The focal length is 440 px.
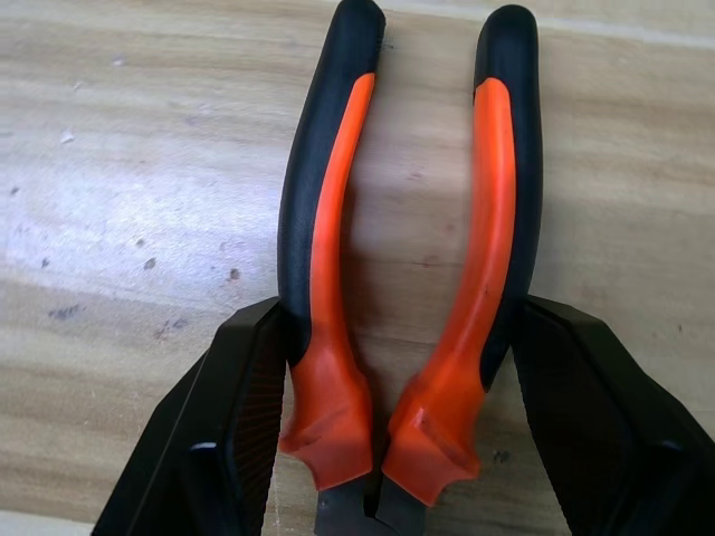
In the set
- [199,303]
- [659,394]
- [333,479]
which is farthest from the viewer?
[199,303]

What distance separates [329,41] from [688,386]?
0.385 feet

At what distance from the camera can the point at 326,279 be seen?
8.9 centimetres

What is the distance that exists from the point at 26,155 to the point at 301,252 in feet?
0.268

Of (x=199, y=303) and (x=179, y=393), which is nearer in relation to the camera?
(x=179, y=393)

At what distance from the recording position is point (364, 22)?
9.4cm

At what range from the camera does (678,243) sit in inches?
4.17

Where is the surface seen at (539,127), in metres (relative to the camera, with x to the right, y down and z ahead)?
(0.040, -0.030, 0.093)

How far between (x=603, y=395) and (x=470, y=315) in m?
0.029

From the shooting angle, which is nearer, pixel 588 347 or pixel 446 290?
pixel 588 347

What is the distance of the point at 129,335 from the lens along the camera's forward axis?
10.9cm

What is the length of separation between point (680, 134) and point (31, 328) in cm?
16.9

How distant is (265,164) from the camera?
11.0 centimetres

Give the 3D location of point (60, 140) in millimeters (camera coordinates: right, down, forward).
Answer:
(-75, -33, 112)

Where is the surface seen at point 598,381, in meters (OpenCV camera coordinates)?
(0.037, 0.017, 0.066)

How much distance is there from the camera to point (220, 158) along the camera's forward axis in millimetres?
110

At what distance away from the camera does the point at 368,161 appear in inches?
4.24

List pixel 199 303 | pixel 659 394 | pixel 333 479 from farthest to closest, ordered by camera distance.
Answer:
pixel 199 303
pixel 333 479
pixel 659 394

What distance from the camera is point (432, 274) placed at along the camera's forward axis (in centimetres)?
10.6

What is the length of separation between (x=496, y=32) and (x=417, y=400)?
0.264 ft

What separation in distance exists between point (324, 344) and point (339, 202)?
2.9cm

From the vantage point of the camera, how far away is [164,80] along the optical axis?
11.2cm
